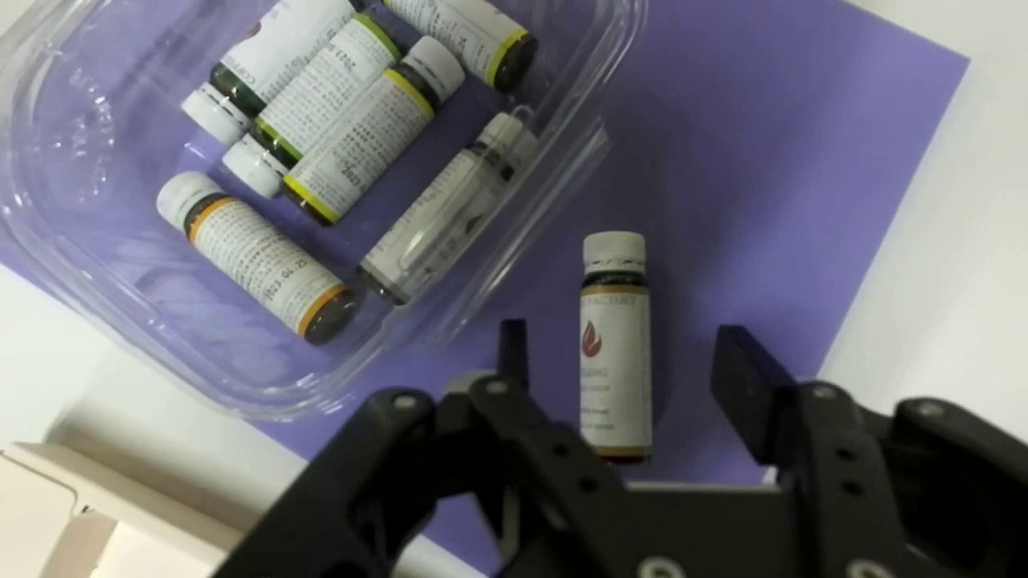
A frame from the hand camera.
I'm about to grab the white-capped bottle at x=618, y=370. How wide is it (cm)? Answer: The width of the white-capped bottle at x=618, y=370 is 2.4 cm.
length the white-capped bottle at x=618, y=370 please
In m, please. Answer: Measured along its longest side, the white-capped bottle at x=618, y=370 is about 0.078 m.
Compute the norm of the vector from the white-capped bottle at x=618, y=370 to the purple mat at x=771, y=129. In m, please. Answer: The vector from the white-capped bottle at x=618, y=370 to the purple mat at x=771, y=129 has a length of 0.116 m.
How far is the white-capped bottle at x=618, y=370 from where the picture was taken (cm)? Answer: The range from the camera to the white-capped bottle at x=618, y=370 is 19.7 cm.
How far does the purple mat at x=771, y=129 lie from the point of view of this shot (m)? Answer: The z-distance from the camera to the purple mat at x=771, y=129 is 0.230 m.
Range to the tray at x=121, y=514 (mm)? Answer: The camera sees the tray at x=121, y=514 at a depth of 197 mm.
